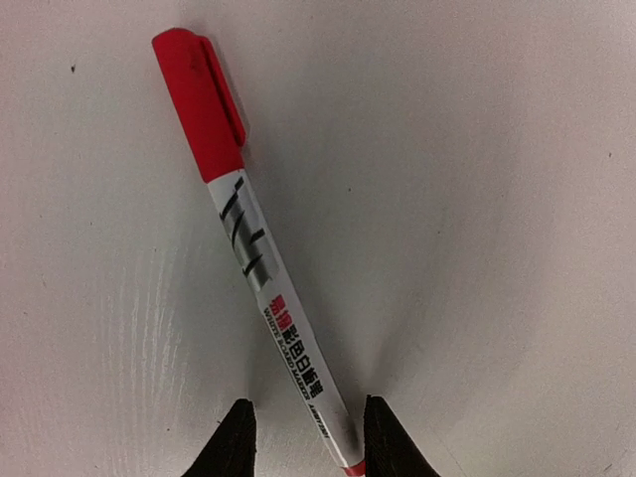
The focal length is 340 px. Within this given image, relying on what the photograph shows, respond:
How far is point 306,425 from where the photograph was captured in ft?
0.337

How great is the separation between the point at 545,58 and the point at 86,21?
0.506ft

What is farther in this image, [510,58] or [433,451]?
[433,451]

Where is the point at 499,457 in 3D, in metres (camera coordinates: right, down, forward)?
(0.079, 0.091, 0.108)

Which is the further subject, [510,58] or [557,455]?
[557,455]

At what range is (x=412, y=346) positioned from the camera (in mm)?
99

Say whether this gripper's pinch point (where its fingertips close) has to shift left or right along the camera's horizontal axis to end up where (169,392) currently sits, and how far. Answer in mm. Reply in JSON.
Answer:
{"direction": "left", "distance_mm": 50}

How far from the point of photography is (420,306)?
9.7cm

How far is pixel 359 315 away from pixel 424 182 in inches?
1.66

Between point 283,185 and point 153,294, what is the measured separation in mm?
51

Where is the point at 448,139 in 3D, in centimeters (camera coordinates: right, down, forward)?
(3.9, -2.9, 8.9)

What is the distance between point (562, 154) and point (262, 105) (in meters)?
0.097

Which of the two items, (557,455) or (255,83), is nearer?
(255,83)

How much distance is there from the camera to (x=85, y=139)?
0.088 m

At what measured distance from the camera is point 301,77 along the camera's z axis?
0.087 metres

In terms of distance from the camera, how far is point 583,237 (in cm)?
9.4

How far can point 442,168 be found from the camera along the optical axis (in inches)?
3.57

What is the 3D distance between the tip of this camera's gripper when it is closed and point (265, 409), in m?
0.019

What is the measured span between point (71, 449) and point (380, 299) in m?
0.148

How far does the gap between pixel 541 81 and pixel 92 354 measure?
0.582ft

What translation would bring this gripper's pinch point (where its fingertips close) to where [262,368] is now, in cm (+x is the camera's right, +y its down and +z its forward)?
(-1.7, -1.2, 0.5)

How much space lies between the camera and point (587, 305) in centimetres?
9.8

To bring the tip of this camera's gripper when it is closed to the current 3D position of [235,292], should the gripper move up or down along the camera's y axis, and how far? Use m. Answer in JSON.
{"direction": "up", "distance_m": 0.036}

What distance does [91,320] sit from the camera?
0.318ft

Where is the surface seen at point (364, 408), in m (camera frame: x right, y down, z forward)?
(0.017, 0.055, 0.102)
